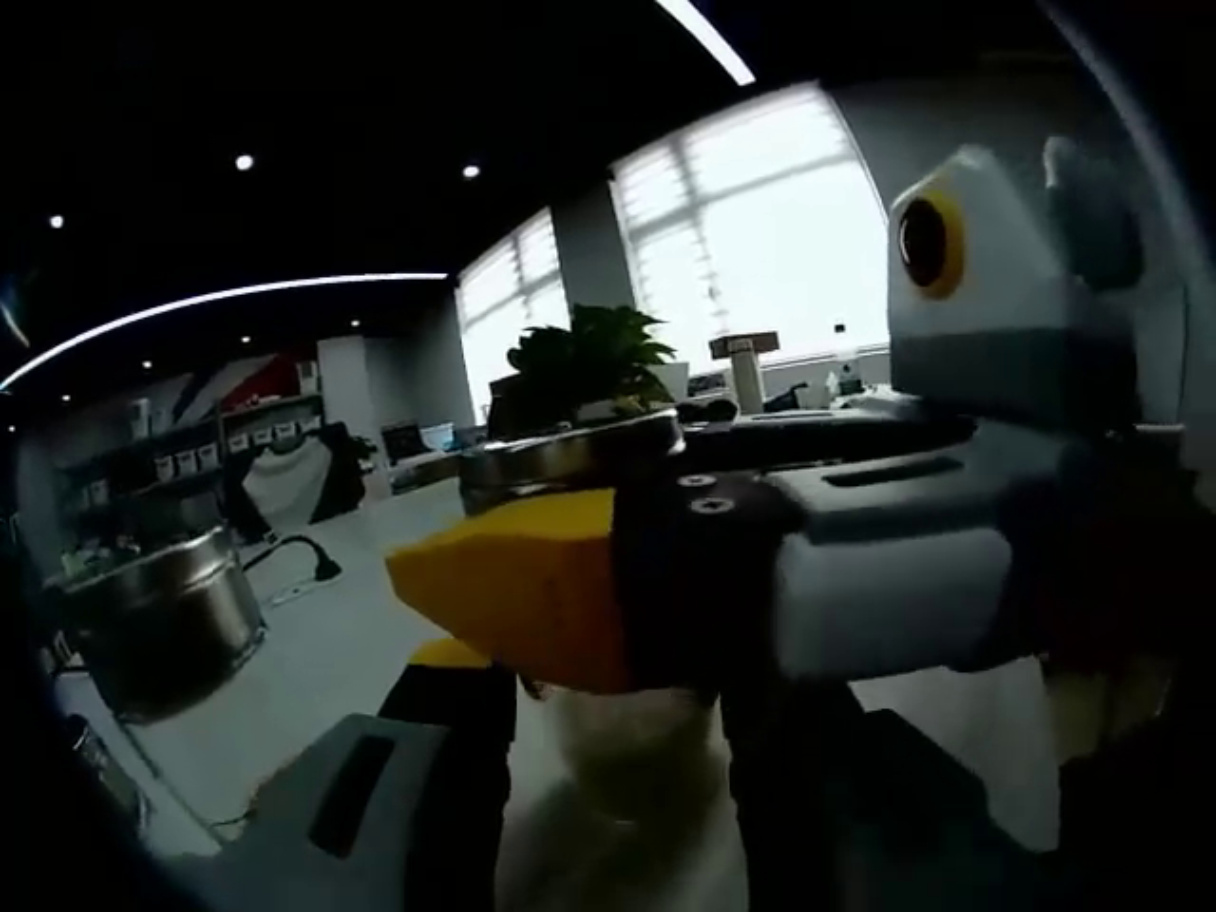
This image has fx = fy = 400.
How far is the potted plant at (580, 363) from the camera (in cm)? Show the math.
True span: about 37.6 cm
Edge pixels: (514, 374), (669, 349)
Span in the image = sqrt((669 - 514)^2 + (374 - 349)^2) = 157 px
Depth = focal length * true span / span in the image = 400 * 37.6 / 157 = 95.8 cm
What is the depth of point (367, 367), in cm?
434.6
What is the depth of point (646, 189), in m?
2.388
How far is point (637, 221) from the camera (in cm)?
250.6
